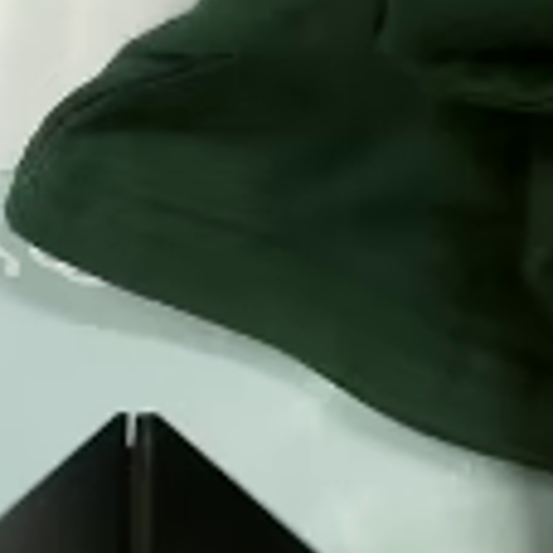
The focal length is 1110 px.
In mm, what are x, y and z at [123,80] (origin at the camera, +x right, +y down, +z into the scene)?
(-32, -42, 232)

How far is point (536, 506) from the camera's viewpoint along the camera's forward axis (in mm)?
270

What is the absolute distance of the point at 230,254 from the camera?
0.25 m

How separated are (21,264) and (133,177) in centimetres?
3.3

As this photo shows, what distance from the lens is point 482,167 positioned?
246mm

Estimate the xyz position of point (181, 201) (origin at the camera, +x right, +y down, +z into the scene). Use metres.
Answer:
(-0.021, -0.016, 0.243)

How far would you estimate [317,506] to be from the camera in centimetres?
26.8

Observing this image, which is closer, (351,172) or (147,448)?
(147,448)

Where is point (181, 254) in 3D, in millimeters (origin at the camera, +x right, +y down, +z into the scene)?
(-21, -5, 246)

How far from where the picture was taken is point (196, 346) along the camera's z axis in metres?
0.25

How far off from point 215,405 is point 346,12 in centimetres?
9.3

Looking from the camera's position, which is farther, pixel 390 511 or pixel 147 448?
pixel 390 511

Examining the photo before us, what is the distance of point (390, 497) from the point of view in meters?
0.27

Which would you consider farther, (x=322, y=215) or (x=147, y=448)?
(x=322, y=215)

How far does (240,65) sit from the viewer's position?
231 millimetres

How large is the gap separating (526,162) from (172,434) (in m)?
0.11

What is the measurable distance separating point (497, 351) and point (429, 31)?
0.07m

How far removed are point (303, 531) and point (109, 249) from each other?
3.25 inches

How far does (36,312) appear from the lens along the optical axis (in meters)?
0.25

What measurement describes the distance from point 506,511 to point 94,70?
0.457 ft

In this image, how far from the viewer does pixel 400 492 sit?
268mm
